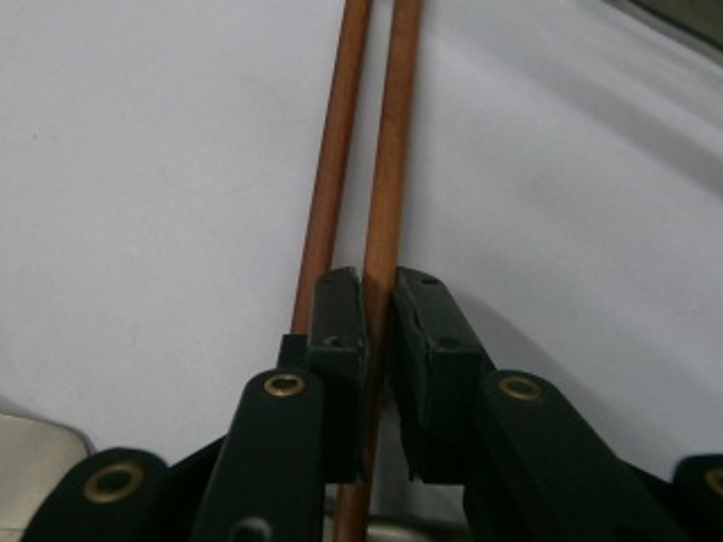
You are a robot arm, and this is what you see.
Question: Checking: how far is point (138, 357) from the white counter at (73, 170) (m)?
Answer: 0.062 m.

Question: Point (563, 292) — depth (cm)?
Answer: 11.3 cm.

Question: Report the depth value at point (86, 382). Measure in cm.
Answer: 11.6 cm.

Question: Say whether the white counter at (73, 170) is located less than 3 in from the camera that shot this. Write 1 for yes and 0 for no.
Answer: 0

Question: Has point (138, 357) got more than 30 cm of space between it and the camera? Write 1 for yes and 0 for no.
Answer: 0

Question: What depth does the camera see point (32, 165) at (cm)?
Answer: 13.9 cm.

